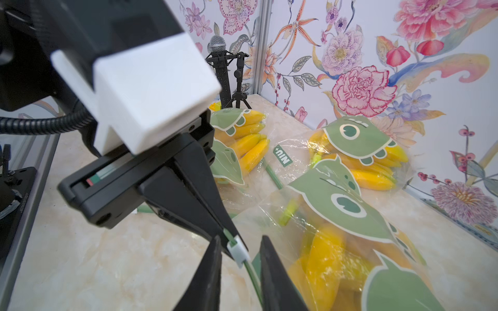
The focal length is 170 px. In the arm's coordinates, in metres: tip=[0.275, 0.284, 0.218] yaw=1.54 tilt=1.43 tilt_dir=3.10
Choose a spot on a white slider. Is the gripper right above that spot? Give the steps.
White slider: at (236, 251)
Spot straight below the gripper: (242, 262)
Gap right in the image ~ -0.003 m
Gap up in the image ~ 0.005 m
Image right, in the arm's axes = (cos(yaw), sin(yaw)) = (cos(1.54), sin(1.54)) = (0.031, 1.000)
Image up, in the arm's axes = (-sin(yaw), cos(yaw)) = (-1.000, 0.031)
Move = gap right * image right + gap up * image up = -0.003 * (0.031, 1.000) + 0.005 * (-1.000, 0.031) = (-0.005, -0.003) m
New position = tip + move = (0.275, 0.284) + (-0.005, -0.003) = (0.270, 0.281) m
Length of the move = sqrt((-0.005)**2 + (-0.003)**2) = 0.006 m
Lined up (within 0.02 m)? 0.006 < 0.02, so yes
